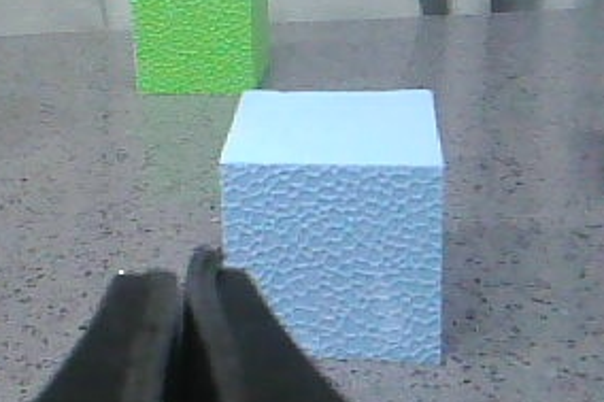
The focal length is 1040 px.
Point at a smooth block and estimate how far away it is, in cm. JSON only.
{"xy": [330, 175], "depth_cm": 27.9}
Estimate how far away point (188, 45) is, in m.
0.52
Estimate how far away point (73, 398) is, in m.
0.09
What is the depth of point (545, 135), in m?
0.45
